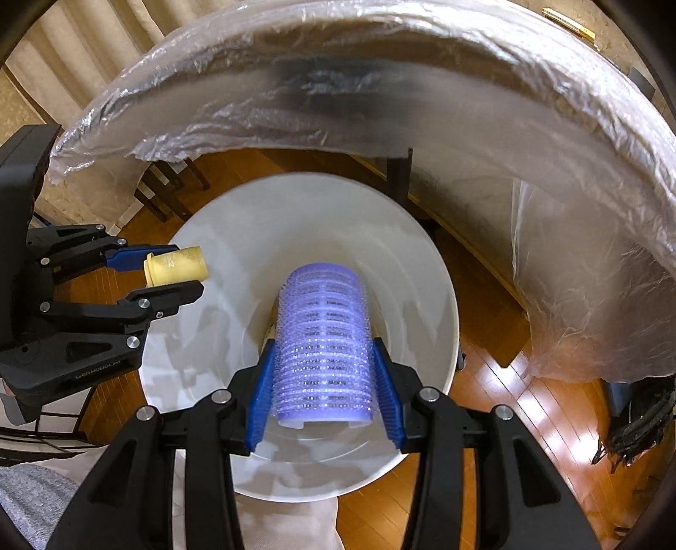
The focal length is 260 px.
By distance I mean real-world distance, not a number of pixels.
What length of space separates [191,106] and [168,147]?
3.2 cm

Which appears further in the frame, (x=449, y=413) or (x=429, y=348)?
(x=429, y=348)

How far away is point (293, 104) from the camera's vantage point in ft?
0.248

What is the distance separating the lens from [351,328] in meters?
0.104

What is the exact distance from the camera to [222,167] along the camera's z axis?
120.2 cm

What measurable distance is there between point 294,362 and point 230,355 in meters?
0.245

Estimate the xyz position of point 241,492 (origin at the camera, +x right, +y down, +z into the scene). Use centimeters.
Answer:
(-6.0, 14.7, 13.4)

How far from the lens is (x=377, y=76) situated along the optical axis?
5.9cm

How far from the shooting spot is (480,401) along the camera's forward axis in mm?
692

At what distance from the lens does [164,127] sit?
98 mm

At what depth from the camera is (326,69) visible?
63mm

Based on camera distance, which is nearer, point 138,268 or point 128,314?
point 128,314

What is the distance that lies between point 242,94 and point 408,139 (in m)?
0.066

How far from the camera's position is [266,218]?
9.59 inches

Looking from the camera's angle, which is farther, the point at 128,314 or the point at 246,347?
the point at 246,347

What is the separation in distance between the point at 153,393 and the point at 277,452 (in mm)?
126

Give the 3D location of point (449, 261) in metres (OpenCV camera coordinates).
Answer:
(0.433, -0.083, 0.842)
